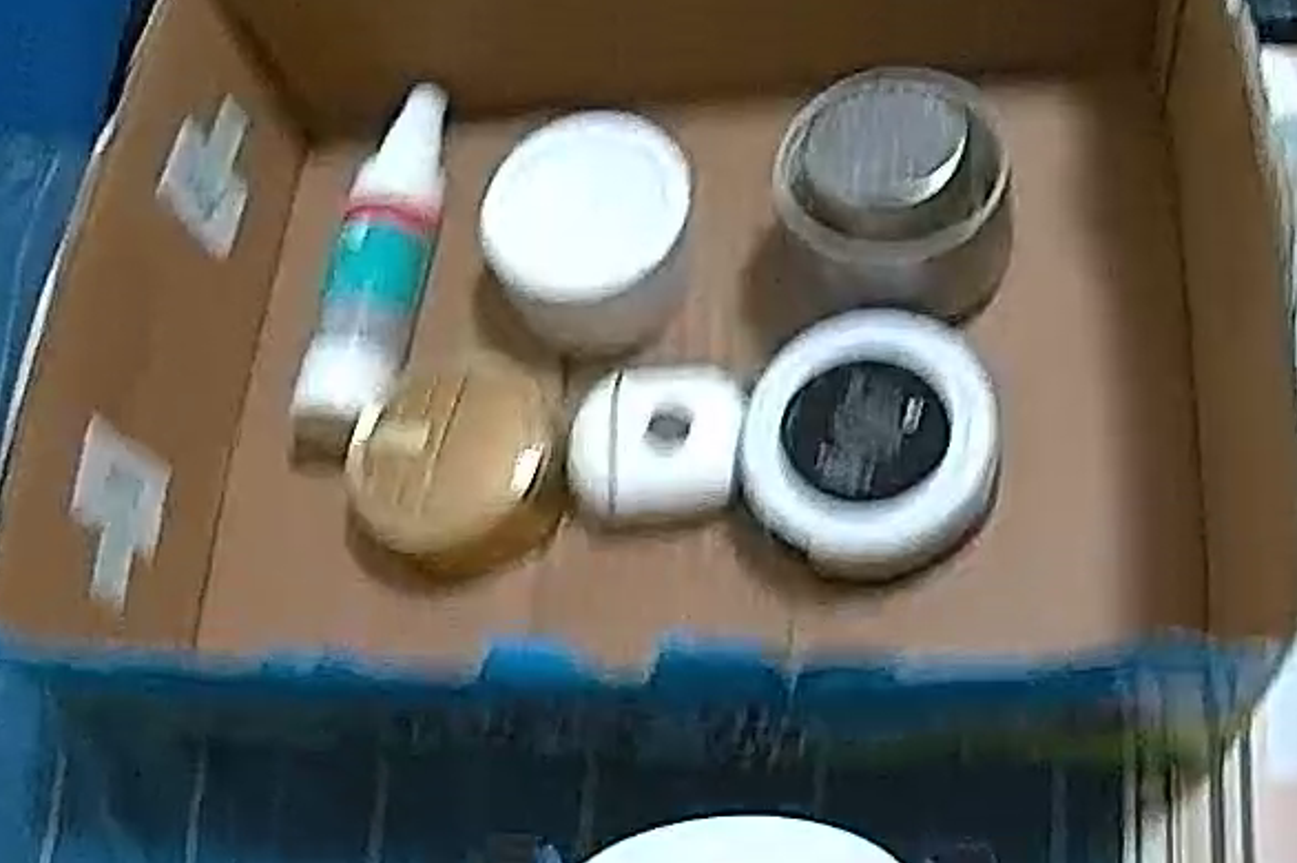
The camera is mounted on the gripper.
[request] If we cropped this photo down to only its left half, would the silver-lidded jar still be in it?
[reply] no
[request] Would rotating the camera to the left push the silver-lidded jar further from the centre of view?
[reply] yes
